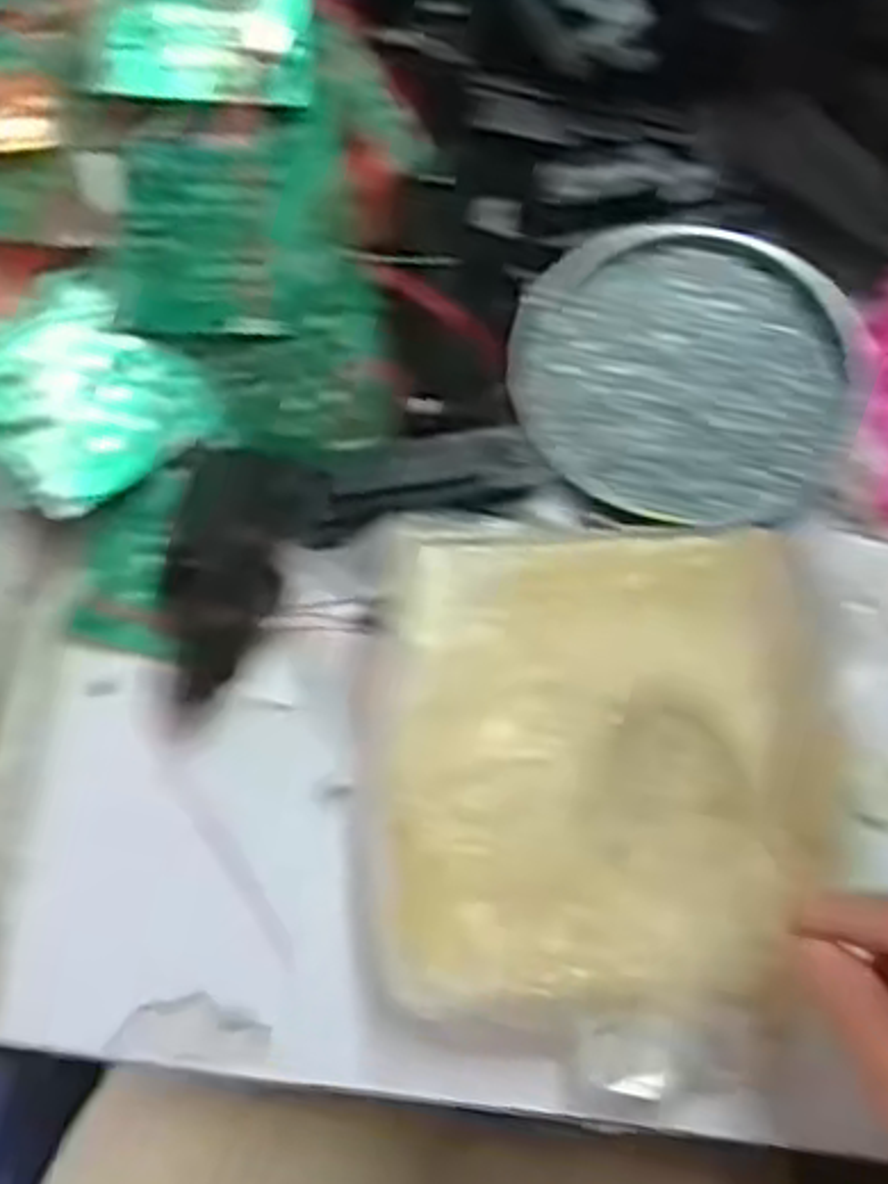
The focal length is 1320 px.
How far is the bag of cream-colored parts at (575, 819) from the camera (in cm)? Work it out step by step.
Edges: (604, 530), (604, 1105)
True size ≈ 20.3 cm
Apparent size = 1105 - 530 = 575 px
Depth = focal length * true size / apparent size = 1320 * 20.3 / 575 = 46.6 cm
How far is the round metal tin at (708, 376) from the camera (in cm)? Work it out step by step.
Edges: (506, 376), (867, 376)
True size ≈ 14.5 cm
Apparent size = 867 - 506 = 361 px
Depth = focal length * true size / apparent size = 1320 * 14.5 / 361 = 53.0 cm
